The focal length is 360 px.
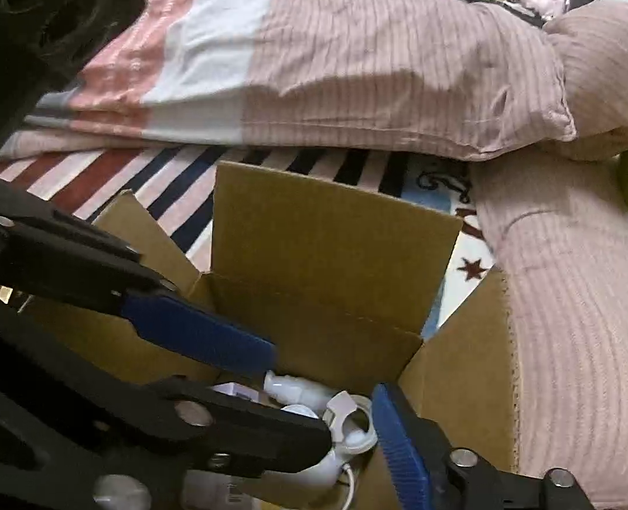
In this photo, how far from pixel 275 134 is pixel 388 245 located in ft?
1.117

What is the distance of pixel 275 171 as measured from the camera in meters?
0.180

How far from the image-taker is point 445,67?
0.376 m

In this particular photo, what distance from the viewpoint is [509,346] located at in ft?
0.367

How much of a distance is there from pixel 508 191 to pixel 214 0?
21.97 inches

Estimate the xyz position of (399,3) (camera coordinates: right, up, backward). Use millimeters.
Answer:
(133, 367, -422)

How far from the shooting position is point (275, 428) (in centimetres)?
7.5

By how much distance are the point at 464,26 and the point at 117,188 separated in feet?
1.720

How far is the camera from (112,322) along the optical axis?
0.152 meters

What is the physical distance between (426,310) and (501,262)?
232 mm

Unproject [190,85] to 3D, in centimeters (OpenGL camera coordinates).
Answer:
(-17.0, 24.9, -46.0)

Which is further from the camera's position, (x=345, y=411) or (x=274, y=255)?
(x=345, y=411)

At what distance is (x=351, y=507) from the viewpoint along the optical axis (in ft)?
0.646

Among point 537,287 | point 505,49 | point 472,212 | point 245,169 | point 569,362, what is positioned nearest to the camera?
point 245,169

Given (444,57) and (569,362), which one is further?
(444,57)

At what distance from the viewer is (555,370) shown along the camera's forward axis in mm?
225

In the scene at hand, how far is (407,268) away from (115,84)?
0.557 m

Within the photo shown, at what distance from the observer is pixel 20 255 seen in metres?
0.084

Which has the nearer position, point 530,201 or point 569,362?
point 569,362

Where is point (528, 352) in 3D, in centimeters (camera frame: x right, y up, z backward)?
(18.1, -7.5, -25.5)

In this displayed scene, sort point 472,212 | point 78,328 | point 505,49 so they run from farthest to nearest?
point 472,212 → point 505,49 → point 78,328

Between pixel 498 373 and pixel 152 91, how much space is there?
1.835 feet

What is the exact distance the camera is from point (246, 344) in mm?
136
